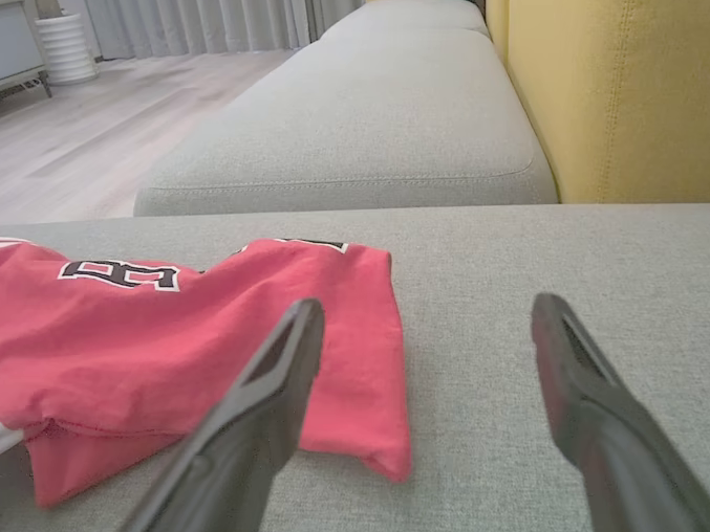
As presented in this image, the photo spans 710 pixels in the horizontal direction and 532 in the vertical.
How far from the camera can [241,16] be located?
371.1 centimetres

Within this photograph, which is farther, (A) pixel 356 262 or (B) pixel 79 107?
(B) pixel 79 107

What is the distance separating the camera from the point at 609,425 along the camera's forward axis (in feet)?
0.233

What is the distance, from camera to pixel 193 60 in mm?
3647

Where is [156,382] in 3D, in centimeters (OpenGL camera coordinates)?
(-8.6, -5.1, -23.7)

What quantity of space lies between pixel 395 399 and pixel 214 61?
3.768 meters

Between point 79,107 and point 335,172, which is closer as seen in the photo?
point 335,172

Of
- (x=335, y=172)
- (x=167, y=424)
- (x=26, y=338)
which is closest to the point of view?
(x=167, y=424)

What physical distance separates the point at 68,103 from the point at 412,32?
7.061 ft

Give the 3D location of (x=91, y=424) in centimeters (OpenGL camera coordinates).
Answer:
(-11.0, -6.7, -23.0)

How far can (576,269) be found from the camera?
0.333m

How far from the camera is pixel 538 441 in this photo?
22.4 cm

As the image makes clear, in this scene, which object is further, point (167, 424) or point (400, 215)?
point (400, 215)

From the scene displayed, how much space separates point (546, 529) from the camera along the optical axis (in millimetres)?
192

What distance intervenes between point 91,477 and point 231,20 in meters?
4.018

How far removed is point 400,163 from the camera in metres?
0.644

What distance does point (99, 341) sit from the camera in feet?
0.850

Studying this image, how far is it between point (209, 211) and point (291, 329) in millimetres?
608

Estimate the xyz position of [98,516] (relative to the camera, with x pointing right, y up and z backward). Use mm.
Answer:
(-109, -107, -230)

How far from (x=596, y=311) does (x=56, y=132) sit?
2580 millimetres

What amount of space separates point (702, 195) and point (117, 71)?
3.816m

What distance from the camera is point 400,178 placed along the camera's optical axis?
63.4 cm

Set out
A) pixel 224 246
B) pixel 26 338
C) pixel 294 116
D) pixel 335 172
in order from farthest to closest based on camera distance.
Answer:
pixel 294 116 > pixel 335 172 > pixel 224 246 > pixel 26 338
